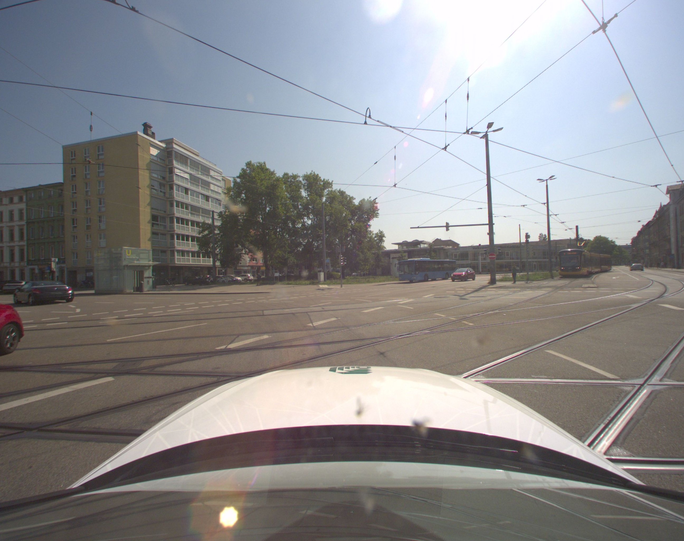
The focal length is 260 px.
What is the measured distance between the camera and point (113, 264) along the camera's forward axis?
23.8 meters

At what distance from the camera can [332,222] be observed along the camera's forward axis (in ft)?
147

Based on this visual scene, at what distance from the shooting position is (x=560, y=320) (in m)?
7.03

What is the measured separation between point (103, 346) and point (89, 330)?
2.98 m

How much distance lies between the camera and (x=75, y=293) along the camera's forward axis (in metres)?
15.7

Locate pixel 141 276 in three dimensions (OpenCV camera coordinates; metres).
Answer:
(-20.46, 0.76, 25.55)

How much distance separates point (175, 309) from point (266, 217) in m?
29.6

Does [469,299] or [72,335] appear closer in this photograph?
[72,335]

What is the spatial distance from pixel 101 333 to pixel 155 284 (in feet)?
78.4

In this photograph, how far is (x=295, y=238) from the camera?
44.5 meters

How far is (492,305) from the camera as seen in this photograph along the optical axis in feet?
33.6

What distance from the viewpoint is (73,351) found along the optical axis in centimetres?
547

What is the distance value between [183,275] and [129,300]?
1265 inches

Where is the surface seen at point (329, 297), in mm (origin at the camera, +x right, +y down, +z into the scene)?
(-988, 1638, 14937)

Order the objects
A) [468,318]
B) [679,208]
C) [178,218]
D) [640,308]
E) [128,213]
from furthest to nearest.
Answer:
[679,208] > [178,218] > [128,213] > [640,308] > [468,318]

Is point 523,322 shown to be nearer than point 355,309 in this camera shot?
Yes

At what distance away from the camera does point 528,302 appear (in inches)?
428

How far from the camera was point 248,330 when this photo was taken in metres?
6.85

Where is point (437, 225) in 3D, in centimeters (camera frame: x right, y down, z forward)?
(932, -435, 2631)

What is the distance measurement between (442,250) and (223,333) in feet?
235

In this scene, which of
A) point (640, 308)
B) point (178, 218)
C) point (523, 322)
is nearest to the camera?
point (523, 322)

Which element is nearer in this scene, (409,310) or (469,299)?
(409,310)

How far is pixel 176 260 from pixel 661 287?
178 ft
